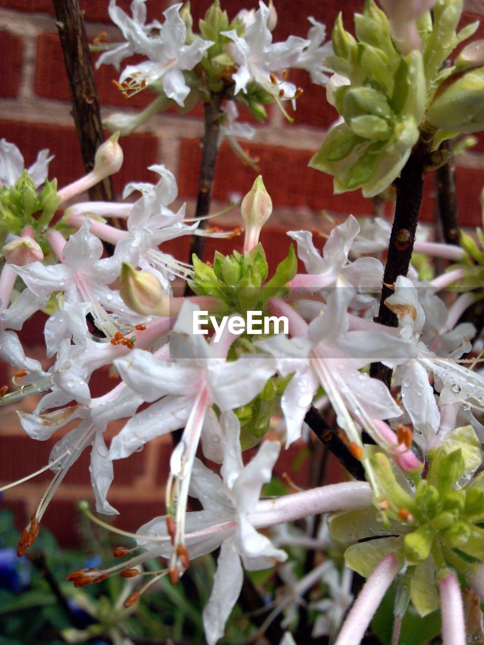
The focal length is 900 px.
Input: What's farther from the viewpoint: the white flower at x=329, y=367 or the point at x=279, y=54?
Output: the point at x=279, y=54
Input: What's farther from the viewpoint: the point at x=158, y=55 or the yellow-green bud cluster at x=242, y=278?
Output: the point at x=158, y=55
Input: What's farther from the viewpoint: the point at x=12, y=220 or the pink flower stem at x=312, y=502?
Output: the point at x=12, y=220
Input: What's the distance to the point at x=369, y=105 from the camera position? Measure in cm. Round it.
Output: 18cm
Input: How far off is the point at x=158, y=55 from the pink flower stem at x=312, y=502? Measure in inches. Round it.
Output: 6in
